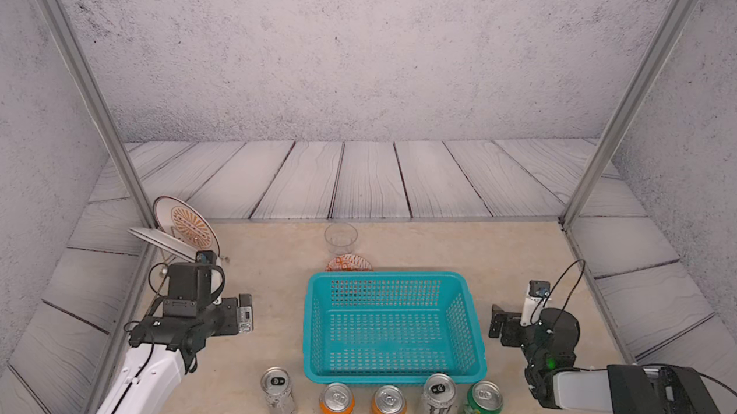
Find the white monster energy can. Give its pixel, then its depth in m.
(436, 403), 0.759 m
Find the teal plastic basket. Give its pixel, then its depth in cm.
(370, 328), 102.0 cm
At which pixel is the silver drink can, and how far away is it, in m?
(278, 386), 0.780 m
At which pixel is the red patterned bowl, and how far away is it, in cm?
(341, 262), 108.8 cm
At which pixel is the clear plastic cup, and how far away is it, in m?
(340, 238), 1.159 m
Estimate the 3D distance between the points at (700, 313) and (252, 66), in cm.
101.2
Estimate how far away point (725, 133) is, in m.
0.767
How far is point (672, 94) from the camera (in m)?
0.885
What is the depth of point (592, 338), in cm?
101.6
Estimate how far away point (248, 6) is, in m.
0.851
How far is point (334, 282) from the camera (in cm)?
108.7
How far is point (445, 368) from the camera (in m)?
0.954
